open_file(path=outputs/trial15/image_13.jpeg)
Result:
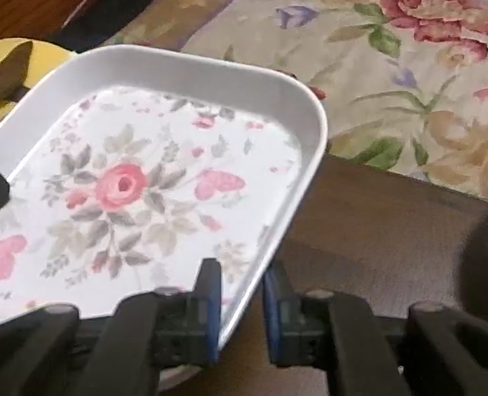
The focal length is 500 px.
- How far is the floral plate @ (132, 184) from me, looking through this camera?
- approx. 18.2 centimeters
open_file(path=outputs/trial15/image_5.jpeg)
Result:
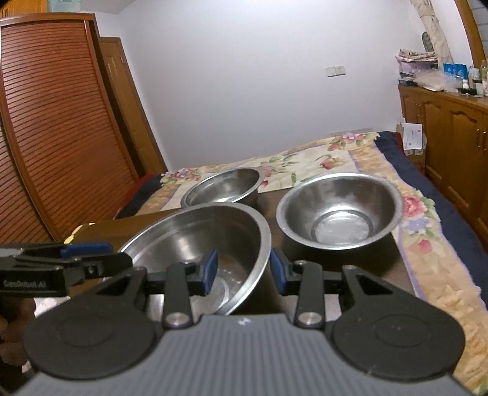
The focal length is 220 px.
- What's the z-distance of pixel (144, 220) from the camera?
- approx. 41.8 centimeters
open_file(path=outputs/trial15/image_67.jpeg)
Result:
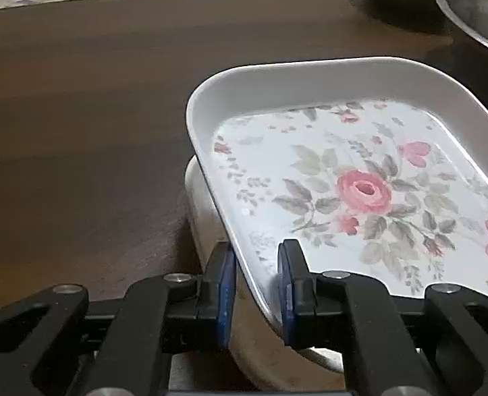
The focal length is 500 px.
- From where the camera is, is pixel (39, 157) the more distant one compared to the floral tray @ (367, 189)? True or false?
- true
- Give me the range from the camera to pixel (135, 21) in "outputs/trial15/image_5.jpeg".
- approx. 164.2 centimeters
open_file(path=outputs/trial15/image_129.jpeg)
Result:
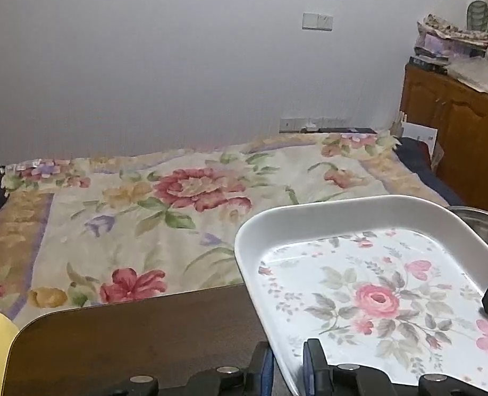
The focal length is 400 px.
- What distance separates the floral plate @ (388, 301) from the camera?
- approx. 19.1 centimeters
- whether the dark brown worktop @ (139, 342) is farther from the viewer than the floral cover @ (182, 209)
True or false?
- false
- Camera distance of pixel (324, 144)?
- approx. 141.0 centimeters
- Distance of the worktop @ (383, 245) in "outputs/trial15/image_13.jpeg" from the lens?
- approx. 29.3 centimeters
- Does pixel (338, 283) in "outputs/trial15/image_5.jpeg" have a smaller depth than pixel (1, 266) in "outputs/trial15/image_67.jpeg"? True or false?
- true
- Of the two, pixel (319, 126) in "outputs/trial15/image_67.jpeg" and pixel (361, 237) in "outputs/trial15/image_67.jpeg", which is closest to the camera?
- pixel (361, 237) in "outputs/trial15/image_67.jpeg"
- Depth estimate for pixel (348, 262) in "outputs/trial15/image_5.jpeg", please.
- approx. 19.0 centimeters
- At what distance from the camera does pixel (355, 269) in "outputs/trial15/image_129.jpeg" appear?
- approx. 21.1 centimeters
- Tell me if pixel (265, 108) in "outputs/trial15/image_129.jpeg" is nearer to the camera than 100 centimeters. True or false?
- false
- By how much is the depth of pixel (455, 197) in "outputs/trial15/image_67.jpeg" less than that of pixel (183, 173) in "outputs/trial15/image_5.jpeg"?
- 128.5 centimeters
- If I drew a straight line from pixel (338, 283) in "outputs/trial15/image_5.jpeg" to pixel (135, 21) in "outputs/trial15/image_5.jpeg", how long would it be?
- approx. 281.3 centimeters
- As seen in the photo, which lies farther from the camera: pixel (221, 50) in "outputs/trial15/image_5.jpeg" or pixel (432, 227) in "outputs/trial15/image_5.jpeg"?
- pixel (221, 50) in "outputs/trial15/image_5.jpeg"
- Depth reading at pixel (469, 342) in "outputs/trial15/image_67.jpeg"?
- approx. 7.5 centimeters
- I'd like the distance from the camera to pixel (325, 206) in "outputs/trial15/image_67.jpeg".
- approx. 19.8 centimeters
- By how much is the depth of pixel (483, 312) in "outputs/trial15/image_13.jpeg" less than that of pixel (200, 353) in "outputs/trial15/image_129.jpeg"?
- 4.4 centimeters
